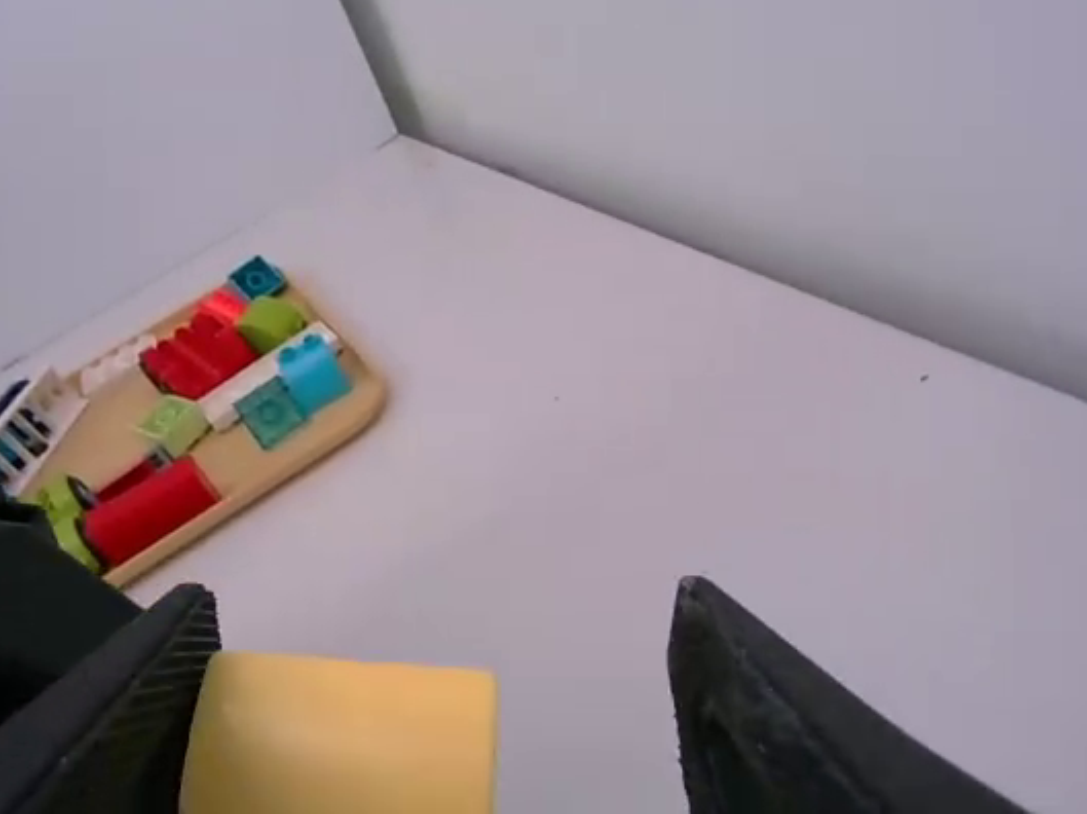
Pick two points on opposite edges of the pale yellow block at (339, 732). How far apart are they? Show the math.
Physical span ≈ 3.1 cm
Edges: (192, 732), (494, 732)
Span in the image = 494 - 192 = 302 px
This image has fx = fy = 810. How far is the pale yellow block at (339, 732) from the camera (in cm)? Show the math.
Distance from the camera = focal length × physical span / span in the image = 810 × 3.1 / 302 = 8.3 cm
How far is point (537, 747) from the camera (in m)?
0.279
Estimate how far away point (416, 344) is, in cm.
51.4
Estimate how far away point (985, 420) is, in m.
0.318
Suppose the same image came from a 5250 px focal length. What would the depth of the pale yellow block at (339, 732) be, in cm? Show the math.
Distance from the camera = focal length × physical span / span in the image = 5250 × 3.1 / 302 = 53.9 cm
